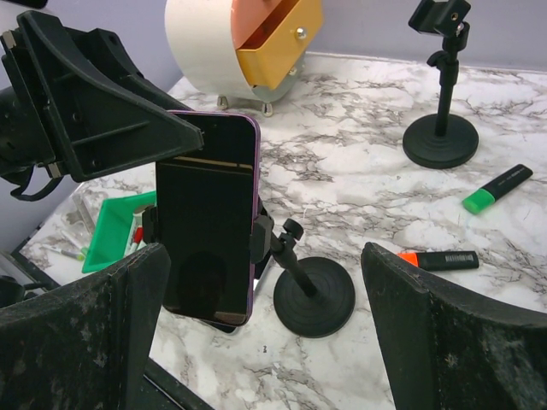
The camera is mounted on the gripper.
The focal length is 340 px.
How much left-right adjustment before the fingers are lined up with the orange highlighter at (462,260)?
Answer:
right by 24.4 cm
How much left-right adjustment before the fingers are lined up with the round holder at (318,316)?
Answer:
right by 6.1 cm
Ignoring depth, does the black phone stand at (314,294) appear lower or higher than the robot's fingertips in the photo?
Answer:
lower
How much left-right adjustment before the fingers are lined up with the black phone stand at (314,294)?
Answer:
right by 5.7 cm
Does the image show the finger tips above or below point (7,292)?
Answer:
above
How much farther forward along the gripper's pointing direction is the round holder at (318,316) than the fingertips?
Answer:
9.1 cm
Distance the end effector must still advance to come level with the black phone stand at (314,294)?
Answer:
11.9 cm
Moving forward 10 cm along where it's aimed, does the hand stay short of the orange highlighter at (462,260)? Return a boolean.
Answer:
true
